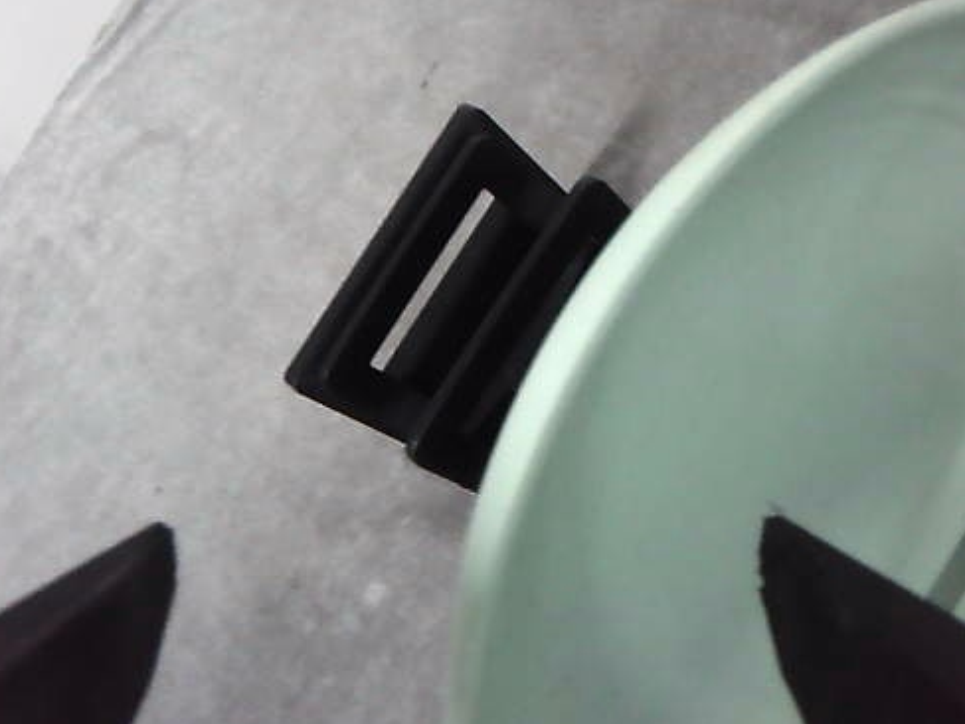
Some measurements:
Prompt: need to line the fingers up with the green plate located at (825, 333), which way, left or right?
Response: right

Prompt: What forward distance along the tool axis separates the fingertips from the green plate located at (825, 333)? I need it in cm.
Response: 4.8

